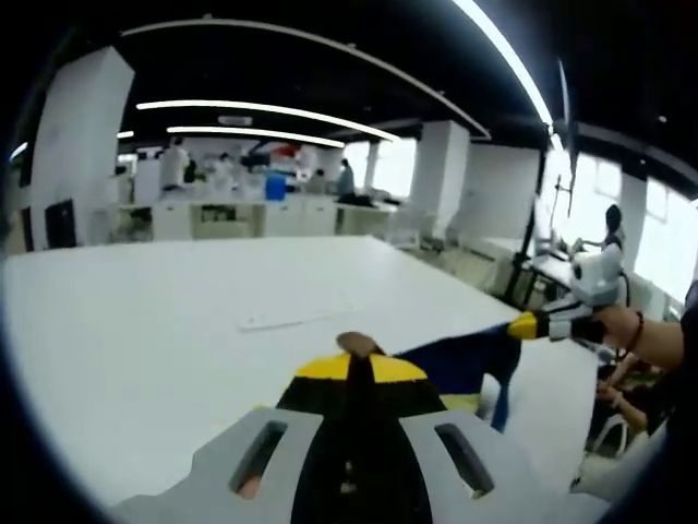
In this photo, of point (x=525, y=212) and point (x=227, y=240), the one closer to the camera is point (x=227, y=240).
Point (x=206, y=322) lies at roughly 1.2 feet from the camera.
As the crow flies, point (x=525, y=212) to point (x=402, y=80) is 10.4 feet.
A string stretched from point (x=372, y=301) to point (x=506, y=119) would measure 13.9 feet.
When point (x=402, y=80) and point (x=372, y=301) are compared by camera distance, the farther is point (x=402, y=80).
